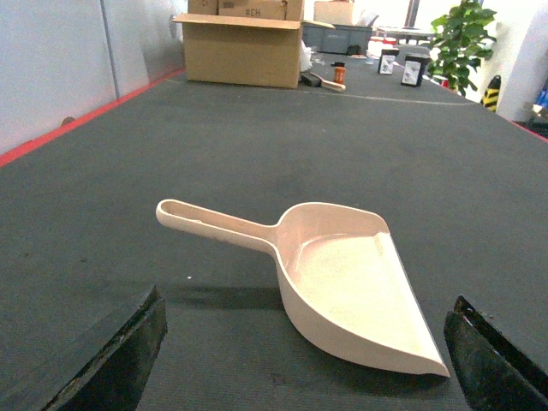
> How far from the tray at (342,273) is pixel (181,398) in mm?
My estimate is 220 millimeters.
> How far from pixel (259,324) is pixel (60,243) in mm?
My estimate is 302 millimeters.
> How far from pixel (526,395) is pixel (12,235) in mm?
My estimate is 589 millimeters.
> How far from pixel (197,317) is pixel (303,181) in mm?
My estimate is 380 millimeters.
